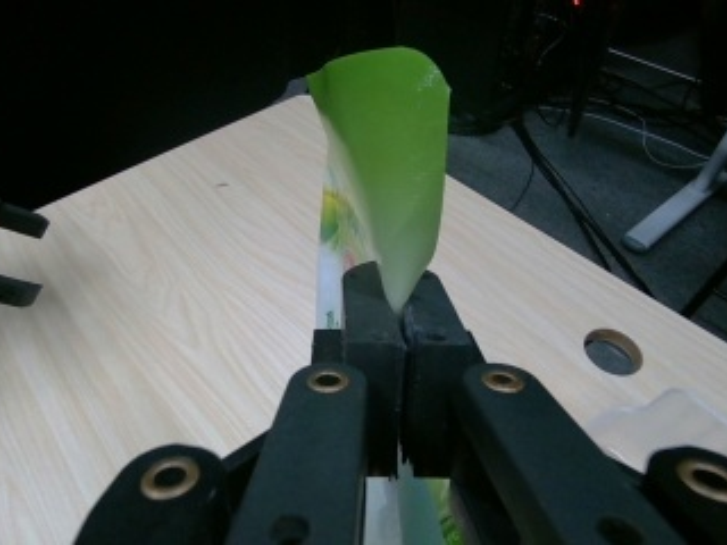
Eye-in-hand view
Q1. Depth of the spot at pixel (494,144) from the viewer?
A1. 1802 millimetres

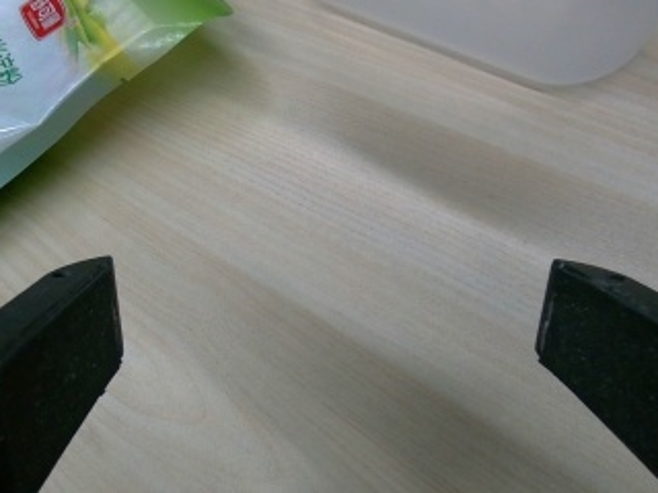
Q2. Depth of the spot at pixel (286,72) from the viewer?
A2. 186 millimetres

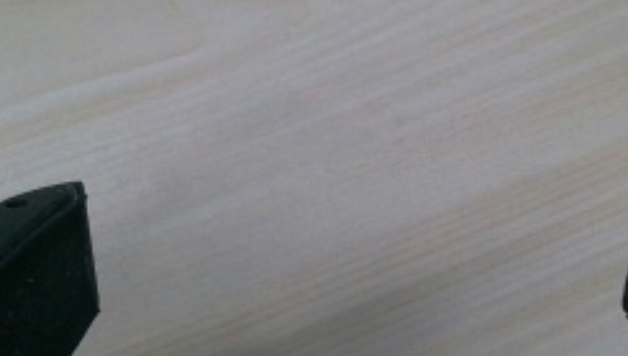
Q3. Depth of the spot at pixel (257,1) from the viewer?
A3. 162 millimetres

